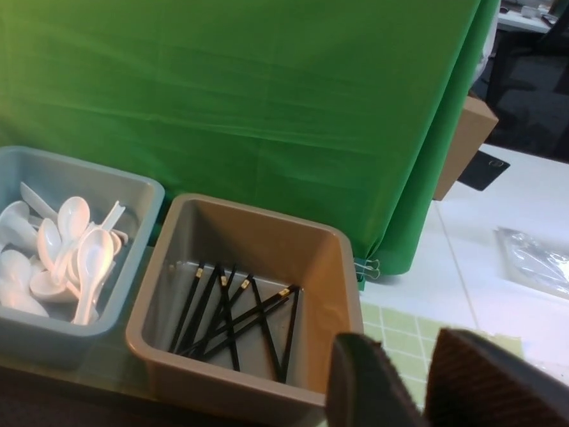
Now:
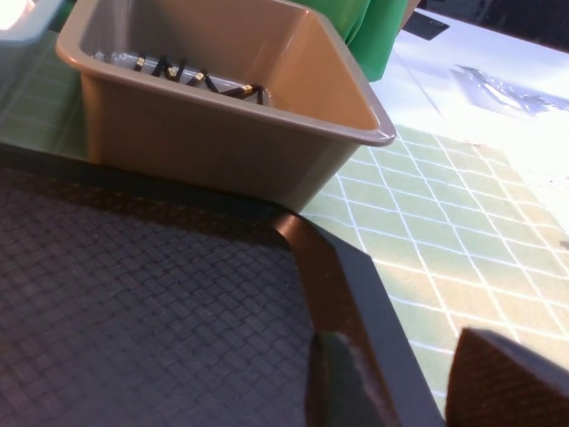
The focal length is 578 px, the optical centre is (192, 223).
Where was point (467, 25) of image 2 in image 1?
[527, 161]
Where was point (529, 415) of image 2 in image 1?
on the gripper
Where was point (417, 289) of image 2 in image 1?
out of view
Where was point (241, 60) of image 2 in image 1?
[281, 266]
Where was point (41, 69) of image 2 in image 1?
hidden
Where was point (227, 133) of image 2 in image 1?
[244, 393]
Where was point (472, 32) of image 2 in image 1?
[531, 170]
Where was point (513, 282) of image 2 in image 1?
out of view
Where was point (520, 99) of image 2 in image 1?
[563, 266]
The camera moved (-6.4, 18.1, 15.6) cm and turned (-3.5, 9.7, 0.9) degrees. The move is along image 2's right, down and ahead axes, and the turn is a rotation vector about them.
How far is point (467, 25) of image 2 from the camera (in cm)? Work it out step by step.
Same point in image 1: (527, 161)
Lens distortion: small
Without the rotation = (527, 161) rotated by (3.5, -9.7, -0.9) degrees = (408, 127)
Parallax in y = 127 - 25 = 102 px
Pixels from centre = 127 - 223 = -96 px
Depth = (focal length * move down - pixels from centre * move ahead) / parallax = (578 * 18.1 - (-96) * 15.6) / 102 = (10461.8 - (-1497.6)) / 102 = 11959.4 / 102 = 117.2 cm
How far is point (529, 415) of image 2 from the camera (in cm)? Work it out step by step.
Same point in image 1: it moves with the camera, so can't triangulate
Depth ~ 8.4 cm
